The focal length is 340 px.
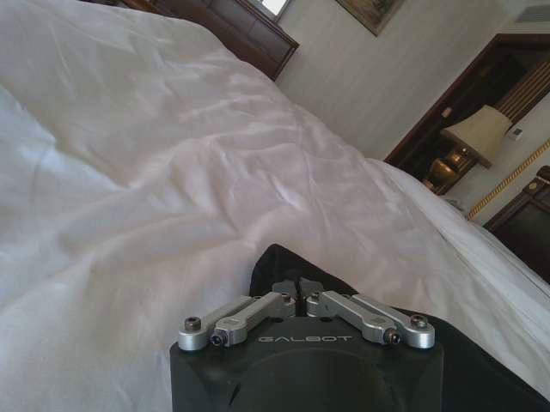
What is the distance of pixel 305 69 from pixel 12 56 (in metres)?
3.365

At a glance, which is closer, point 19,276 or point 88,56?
point 19,276

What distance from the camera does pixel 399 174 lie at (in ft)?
5.375

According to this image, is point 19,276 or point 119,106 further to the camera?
point 119,106

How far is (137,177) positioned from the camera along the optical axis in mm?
277

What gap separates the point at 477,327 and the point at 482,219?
79.13 inches

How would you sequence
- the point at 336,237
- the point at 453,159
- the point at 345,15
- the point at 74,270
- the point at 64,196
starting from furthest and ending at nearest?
the point at 345,15, the point at 453,159, the point at 336,237, the point at 64,196, the point at 74,270

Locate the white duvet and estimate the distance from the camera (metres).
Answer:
(173, 172), 0.304 metres

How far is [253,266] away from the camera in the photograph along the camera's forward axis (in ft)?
0.920

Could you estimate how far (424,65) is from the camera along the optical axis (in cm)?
336.2

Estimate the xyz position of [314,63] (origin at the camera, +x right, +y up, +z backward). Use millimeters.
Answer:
(368, 1451, -3297)

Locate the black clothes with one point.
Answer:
(284, 262)

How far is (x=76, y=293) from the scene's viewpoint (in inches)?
6.60

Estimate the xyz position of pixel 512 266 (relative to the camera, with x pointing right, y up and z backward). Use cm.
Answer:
(73.7, -17.2, -105.0)

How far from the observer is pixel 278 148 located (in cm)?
62.0

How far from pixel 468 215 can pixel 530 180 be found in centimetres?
41.9

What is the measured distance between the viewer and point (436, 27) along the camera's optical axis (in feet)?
10.506

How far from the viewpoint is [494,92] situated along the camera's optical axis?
322.7cm

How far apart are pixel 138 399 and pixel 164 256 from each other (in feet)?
0.300
